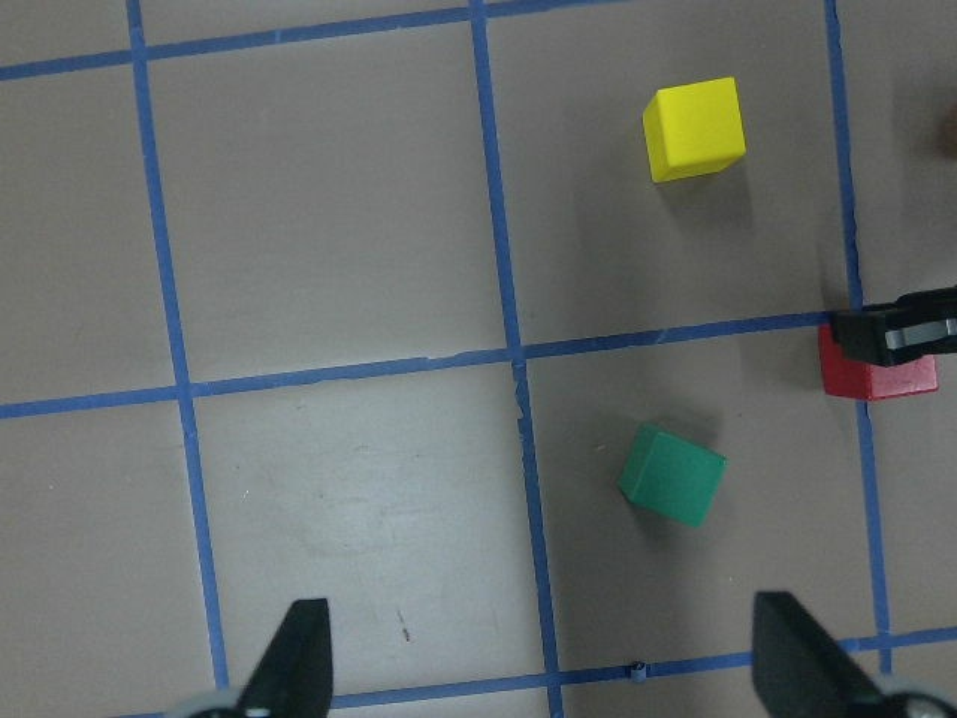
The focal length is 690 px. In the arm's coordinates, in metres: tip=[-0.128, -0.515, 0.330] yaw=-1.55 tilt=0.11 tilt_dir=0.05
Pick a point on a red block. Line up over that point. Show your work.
Red block: at (856, 380)
Going straight down, the gripper lands at: (506, 441)
Gap right in the image ≈ 0.227 m
Gap up in the image ≈ 0.039 m
Image right, in the arm's axes = (cos(yaw), sin(yaw)) = (cos(-1.55), sin(-1.55)) = (0.021, -1.000)
Image up, in the arm's axes = (-sin(yaw), cos(yaw)) = (1.000, 0.021)
Move = gap right × image right + gap up × image up = 0.227 × (0.021, -1.000) + 0.039 × (1.000, 0.021) = (0.044, -0.226) m
New position = tip + move = (-0.128, -0.515) + (0.044, -0.226) = (-0.084, -0.741) m
Length of the move = √(0.044² + (-0.226)²) = 0.230 m
Lined up before moving (within 0.02 m)? 0.230 ≥ 0.02, so no
